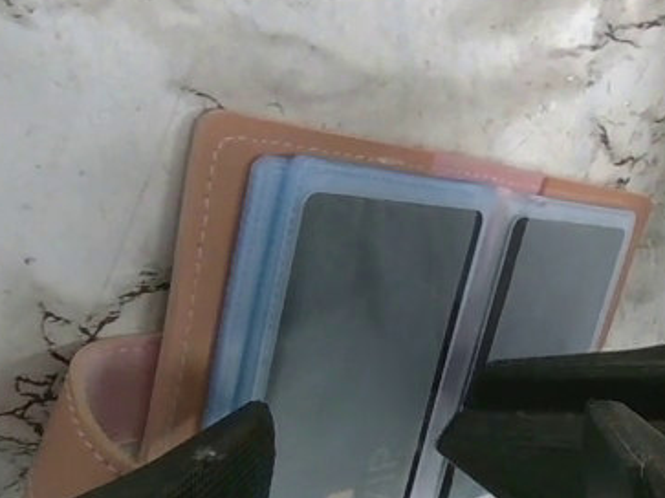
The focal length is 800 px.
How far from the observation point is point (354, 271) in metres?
0.166

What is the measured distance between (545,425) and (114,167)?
0.101 meters

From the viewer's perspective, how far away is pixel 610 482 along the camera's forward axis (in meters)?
0.117

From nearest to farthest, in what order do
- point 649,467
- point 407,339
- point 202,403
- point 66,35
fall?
1. point 649,467
2. point 66,35
3. point 202,403
4. point 407,339

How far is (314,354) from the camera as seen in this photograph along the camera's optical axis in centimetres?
16.6

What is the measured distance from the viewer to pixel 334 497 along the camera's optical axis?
0.597ft

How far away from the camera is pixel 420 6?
0.554ft

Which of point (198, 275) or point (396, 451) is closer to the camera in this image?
point (198, 275)

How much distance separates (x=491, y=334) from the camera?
20.3cm

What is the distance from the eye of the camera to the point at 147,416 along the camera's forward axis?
0.152m

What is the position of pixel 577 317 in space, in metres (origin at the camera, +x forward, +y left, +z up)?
(0.228, -0.073, -0.020)

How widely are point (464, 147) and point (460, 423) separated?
0.066 m

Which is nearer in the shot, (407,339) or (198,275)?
(198,275)

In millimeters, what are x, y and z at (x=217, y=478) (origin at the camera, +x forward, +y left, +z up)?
(114, 16, -33)

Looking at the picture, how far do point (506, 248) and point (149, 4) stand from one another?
102 millimetres

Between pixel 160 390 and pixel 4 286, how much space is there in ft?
0.107

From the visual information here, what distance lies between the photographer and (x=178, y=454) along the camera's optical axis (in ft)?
0.380

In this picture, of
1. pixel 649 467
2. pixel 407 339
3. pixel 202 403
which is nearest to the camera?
pixel 649 467

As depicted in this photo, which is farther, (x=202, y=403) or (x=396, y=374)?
(x=396, y=374)

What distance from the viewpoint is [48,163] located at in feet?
0.436

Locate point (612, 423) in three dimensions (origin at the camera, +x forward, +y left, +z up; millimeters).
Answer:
(122, -46, -28)
